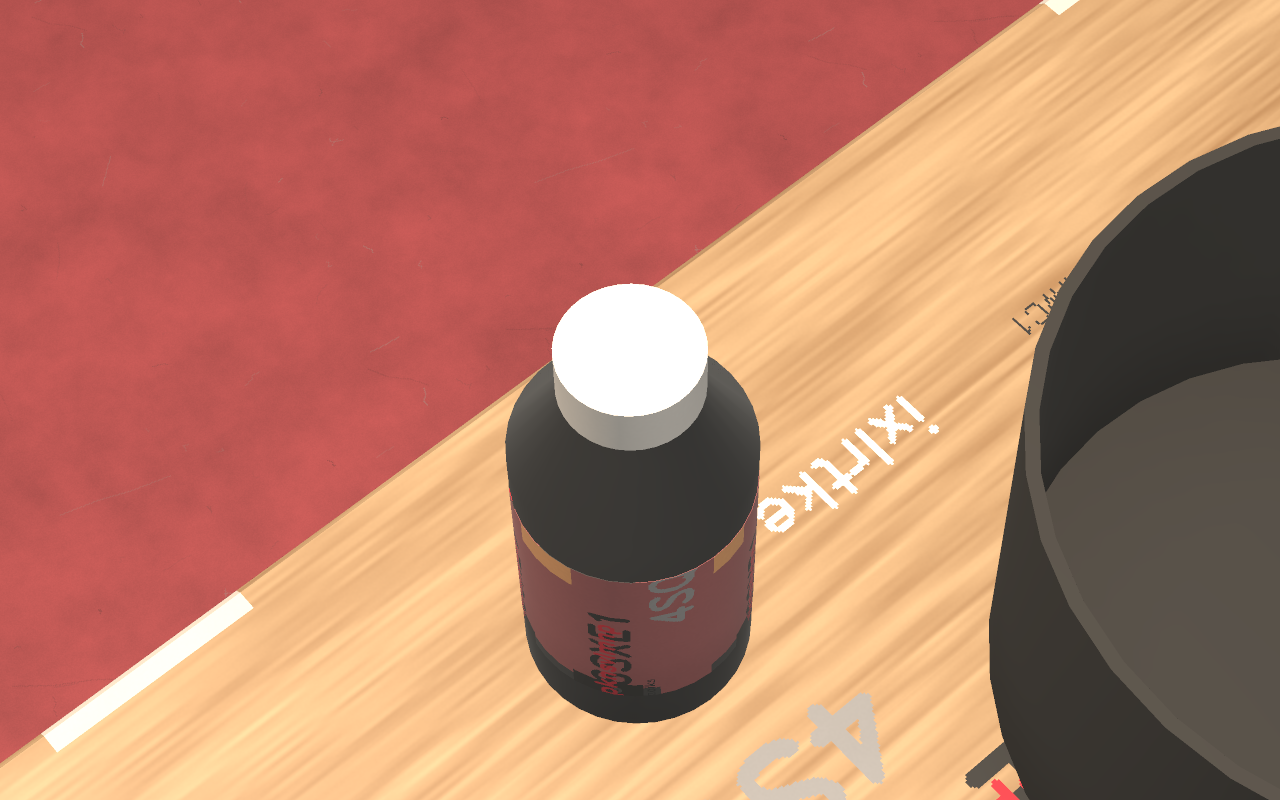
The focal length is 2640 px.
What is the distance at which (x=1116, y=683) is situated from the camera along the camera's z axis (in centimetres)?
49.6

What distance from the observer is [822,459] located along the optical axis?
62.8 centimetres

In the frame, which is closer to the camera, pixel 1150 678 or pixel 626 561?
pixel 626 561

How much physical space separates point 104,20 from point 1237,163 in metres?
1.211

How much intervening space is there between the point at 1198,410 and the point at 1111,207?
0.064 m

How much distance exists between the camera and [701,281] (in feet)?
2.147

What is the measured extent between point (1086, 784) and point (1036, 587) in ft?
0.155

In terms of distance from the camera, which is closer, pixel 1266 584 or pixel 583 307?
pixel 583 307

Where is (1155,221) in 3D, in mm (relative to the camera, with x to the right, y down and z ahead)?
(109, -38, 558)

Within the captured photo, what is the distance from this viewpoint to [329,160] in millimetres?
1603

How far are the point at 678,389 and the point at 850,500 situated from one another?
0.430ft

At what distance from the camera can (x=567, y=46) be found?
1.646 metres

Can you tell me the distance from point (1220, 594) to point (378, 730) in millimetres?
194

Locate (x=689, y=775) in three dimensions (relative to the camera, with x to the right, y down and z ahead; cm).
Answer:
(1.1, 8.4, 58.7)

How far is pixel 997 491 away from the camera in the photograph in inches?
24.52

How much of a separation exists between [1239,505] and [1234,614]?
2.9 cm

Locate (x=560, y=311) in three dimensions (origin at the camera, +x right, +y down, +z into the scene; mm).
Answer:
(-47, -52, 1545)

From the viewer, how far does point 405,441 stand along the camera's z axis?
1.502 meters

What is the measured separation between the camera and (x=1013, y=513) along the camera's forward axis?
544 millimetres

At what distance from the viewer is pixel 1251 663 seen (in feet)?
1.951

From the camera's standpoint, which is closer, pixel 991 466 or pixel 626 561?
pixel 626 561
